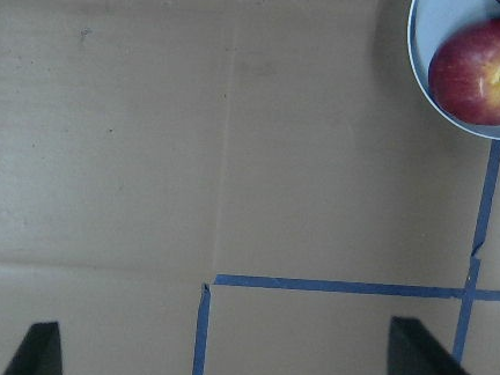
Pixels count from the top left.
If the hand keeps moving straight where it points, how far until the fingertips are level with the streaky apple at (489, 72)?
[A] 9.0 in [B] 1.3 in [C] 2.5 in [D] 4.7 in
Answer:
[A]
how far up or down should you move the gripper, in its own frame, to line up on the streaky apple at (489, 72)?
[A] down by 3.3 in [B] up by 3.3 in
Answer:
[B]
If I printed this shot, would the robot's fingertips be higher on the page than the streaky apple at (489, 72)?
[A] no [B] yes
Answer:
[A]
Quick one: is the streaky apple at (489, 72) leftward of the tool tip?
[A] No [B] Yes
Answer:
[A]
